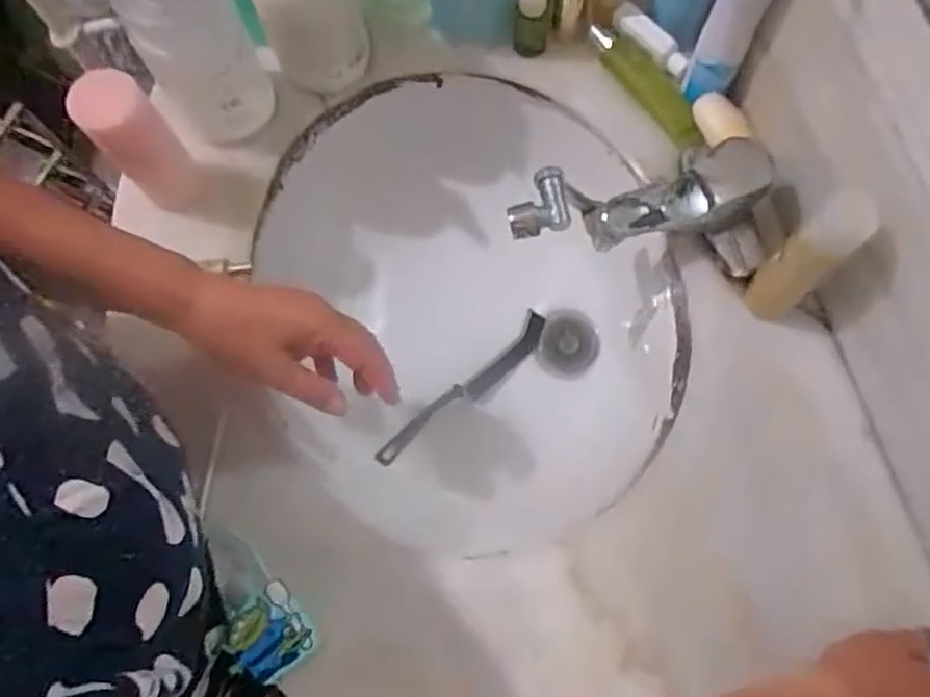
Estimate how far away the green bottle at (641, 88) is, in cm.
59.9
